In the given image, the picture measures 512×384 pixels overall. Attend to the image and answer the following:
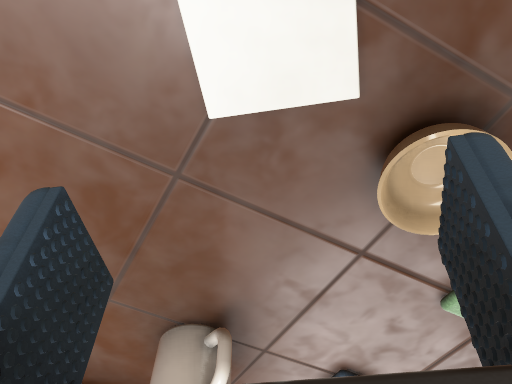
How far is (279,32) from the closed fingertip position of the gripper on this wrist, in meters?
0.157

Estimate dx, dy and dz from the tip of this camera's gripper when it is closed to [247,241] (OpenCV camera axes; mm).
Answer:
(-7, 30, 230)

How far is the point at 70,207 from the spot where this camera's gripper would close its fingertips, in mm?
49

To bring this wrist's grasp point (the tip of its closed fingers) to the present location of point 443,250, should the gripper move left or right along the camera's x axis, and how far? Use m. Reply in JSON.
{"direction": "right", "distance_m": 0.048}

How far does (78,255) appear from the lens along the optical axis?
5.06 inches

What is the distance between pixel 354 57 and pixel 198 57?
0.280 feet

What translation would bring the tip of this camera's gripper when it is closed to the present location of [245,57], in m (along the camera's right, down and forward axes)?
(-0.007, -0.080, 0.136)

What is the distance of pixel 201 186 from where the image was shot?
1.079ft

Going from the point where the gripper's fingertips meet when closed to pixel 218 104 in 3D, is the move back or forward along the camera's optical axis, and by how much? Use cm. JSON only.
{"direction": "forward", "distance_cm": 15.4}

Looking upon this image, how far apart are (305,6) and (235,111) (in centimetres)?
7.2

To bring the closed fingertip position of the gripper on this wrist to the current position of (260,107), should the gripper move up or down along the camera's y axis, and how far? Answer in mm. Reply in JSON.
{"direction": "up", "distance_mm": 56}

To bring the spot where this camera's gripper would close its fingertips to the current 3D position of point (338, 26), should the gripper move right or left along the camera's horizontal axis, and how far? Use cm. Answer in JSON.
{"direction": "right", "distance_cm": 4.2}

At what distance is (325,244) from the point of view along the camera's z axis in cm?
36.2

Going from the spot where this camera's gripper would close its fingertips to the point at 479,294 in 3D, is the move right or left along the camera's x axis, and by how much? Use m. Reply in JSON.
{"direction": "right", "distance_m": 0.047}

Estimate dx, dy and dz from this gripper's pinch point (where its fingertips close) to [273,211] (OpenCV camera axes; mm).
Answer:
(11, 7, 211)

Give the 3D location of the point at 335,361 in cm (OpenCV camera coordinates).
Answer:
(7.5, 16.0, 46.0)

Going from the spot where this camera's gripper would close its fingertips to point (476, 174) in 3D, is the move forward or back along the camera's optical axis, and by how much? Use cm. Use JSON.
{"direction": "back", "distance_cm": 3.0}

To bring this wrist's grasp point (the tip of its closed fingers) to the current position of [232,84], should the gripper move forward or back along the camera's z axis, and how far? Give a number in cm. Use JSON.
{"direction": "forward", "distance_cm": 14.6}

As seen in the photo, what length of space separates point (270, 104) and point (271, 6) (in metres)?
0.056

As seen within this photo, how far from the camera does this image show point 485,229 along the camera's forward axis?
0.093 m
